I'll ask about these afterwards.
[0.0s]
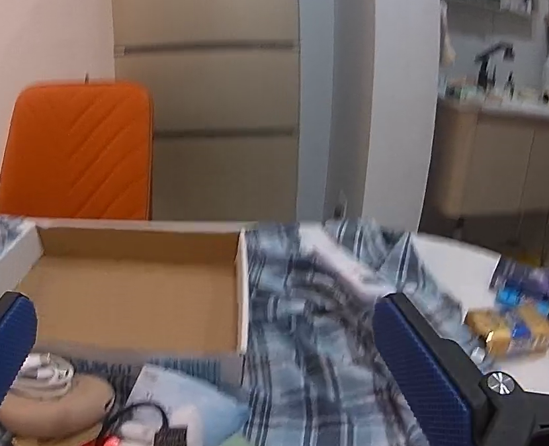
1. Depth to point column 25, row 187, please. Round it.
about 0.71 m
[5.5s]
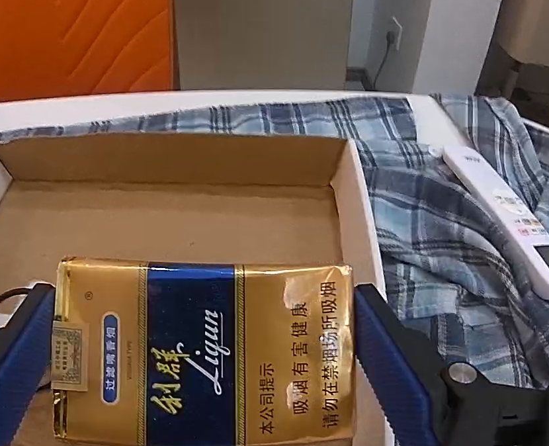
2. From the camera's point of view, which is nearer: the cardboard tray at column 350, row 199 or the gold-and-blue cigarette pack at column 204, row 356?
the gold-and-blue cigarette pack
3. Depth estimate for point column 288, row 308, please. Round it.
about 0.11 m
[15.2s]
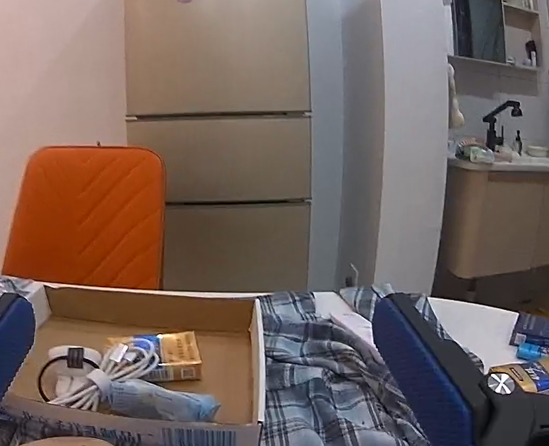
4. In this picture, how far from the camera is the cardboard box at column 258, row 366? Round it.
about 0.31 m
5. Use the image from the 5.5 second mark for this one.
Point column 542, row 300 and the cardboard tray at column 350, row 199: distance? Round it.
about 0.13 m
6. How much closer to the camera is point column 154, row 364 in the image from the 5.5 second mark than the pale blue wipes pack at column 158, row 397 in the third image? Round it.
0.16 m
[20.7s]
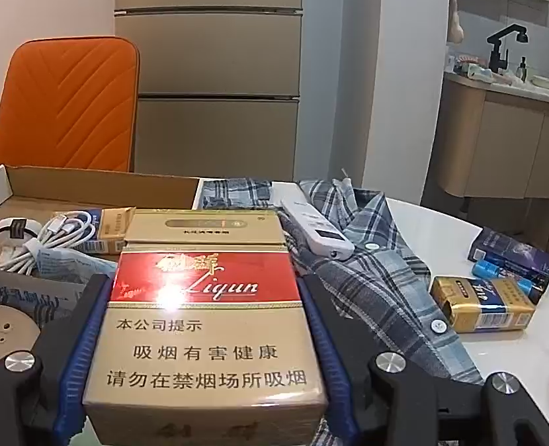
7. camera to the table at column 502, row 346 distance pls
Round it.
about 0.28 m
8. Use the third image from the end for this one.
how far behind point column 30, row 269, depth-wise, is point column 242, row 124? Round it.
about 0.09 m
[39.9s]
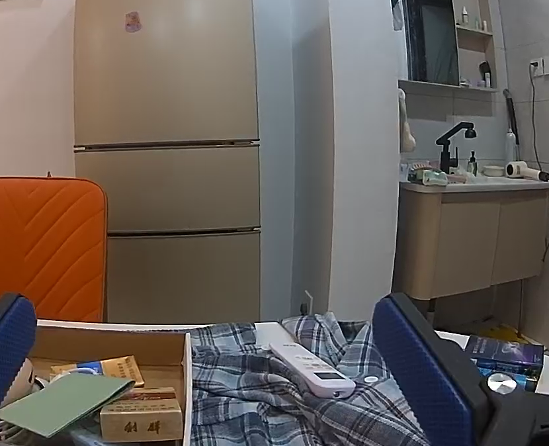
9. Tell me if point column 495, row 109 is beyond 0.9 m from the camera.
yes
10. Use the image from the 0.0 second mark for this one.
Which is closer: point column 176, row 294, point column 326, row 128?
point column 176, row 294
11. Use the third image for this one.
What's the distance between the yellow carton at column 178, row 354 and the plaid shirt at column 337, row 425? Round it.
about 0.15 m
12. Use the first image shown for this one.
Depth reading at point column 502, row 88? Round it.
about 1.65 m
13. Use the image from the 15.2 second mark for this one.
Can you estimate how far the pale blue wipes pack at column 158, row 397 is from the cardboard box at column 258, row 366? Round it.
about 0.08 m
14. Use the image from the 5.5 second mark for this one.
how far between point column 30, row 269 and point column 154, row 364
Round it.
about 0.16 m
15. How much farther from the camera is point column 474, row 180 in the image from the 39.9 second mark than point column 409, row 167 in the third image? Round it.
0.21 m
